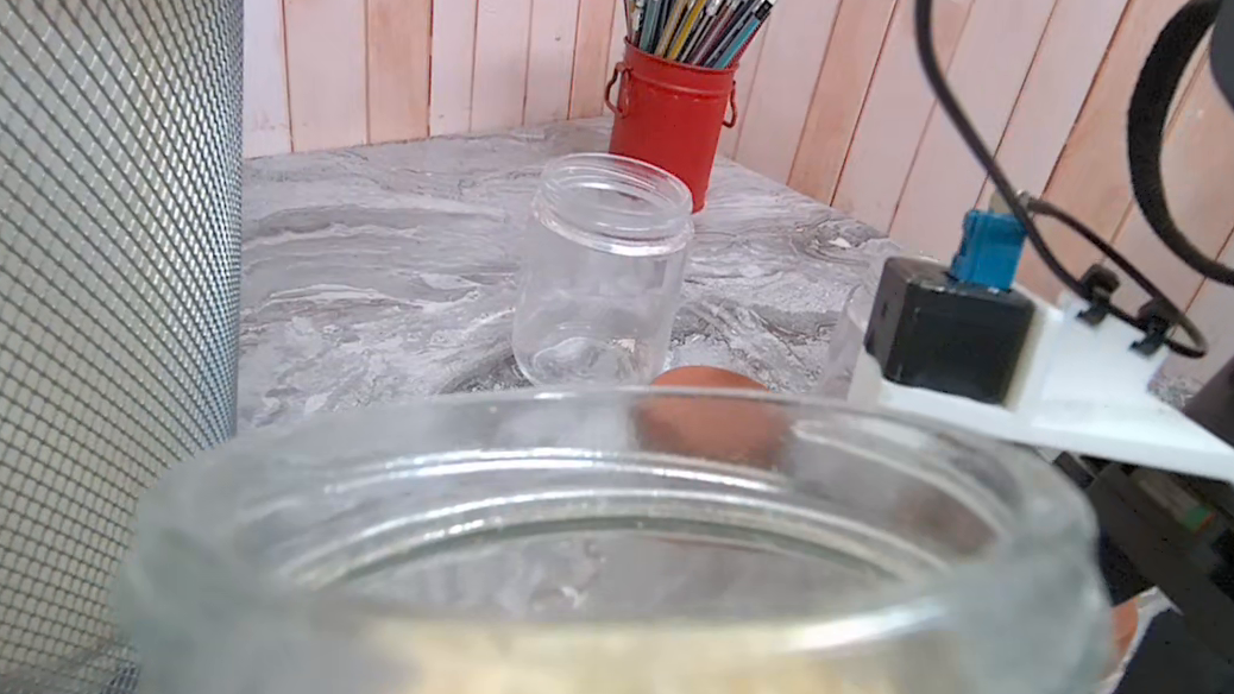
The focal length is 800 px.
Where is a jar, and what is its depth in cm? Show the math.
Location: (609, 220)
Edge pixels: (520, 260), (681, 287)
Apparent size = √((681 - 520)² + (287 - 260)²) = 163 px
Actual size ≈ 7.8 cm
Distance = focal length · actual size / apparent size = 800 · 7.8 / 163 = 38.3 cm
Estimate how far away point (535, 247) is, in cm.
38.0
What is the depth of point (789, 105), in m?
0.81
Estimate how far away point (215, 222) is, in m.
0.19
